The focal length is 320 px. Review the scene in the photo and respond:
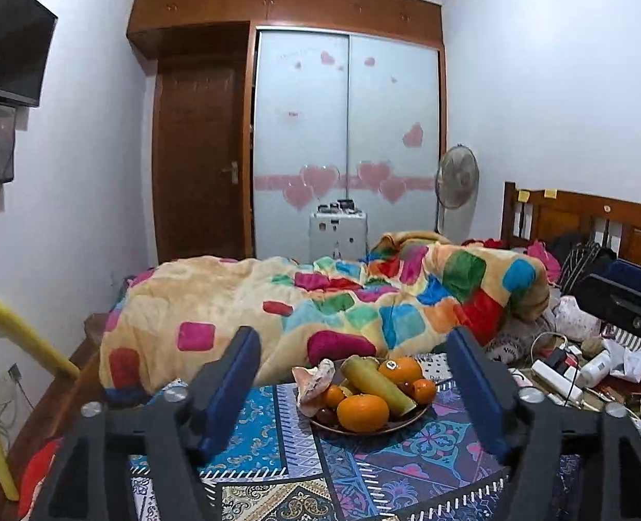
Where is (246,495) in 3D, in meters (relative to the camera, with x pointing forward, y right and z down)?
(0.270, -0.088, 0.255)

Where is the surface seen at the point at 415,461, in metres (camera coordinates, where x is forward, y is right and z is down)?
(0.307, 0.104, 0.238)

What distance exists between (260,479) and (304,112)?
7.258ft

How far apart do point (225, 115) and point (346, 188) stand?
4.288 feet

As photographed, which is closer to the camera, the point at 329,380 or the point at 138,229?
the point at 329,380

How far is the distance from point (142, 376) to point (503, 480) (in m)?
0.749

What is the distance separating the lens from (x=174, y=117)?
243.1 cm

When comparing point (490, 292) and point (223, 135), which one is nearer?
point (490, 292)

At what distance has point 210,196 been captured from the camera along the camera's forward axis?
8.759ft

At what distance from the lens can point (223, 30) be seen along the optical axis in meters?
1.878

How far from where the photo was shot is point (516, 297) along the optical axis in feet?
2.360

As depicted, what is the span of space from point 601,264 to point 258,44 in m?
2.444

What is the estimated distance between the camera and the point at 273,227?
2252 millimetres

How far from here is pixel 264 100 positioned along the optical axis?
202.0 centimetres

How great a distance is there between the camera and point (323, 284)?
1.161m

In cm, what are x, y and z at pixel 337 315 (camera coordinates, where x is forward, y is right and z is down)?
(81.3, 4.3, 14.2)

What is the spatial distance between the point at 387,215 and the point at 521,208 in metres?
1.027

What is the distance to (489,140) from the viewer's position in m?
1.757

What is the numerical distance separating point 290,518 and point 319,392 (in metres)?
0.169

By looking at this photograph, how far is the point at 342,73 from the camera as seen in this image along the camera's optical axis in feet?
6.699

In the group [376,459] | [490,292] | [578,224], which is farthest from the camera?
[578,224]

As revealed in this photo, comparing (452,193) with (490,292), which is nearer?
(490,292)

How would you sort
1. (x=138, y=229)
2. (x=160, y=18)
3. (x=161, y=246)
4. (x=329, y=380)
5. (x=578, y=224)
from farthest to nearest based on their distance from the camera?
(x=161, y=246), (x=138, y=229), (x=160, y=18), (x=578, y=224), (x=329, y=380)
